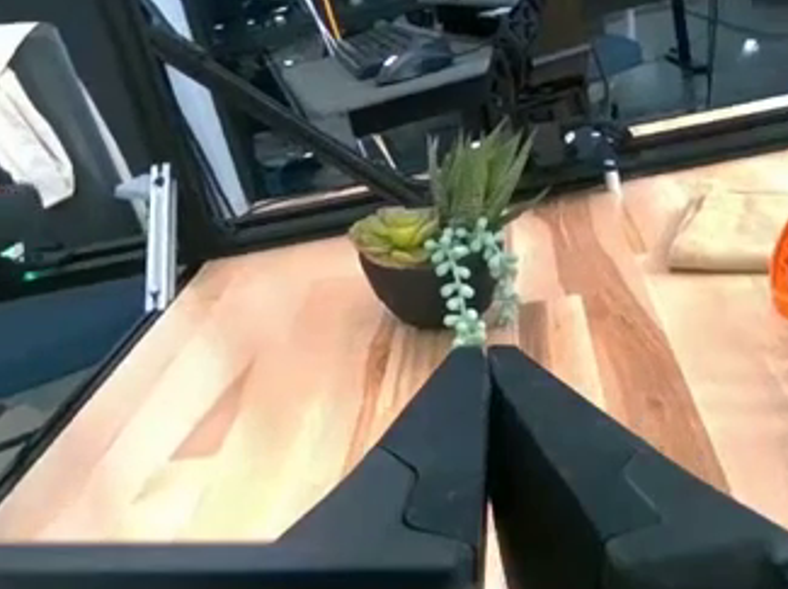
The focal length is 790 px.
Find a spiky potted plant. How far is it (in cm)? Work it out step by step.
Location: (437, 258)
Edges: (355, 224), (505, 235)
Span in the image = √((505 - 355)² + (235 - 224)²) = 150 px
Actual span ≈ 10.5 cm
Depth = focal length · actual span / span in the image = 790 · 10.5 / 150 = 55.3 cm
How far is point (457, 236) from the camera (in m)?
0.519
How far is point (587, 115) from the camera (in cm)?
76.5
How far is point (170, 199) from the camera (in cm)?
77.5
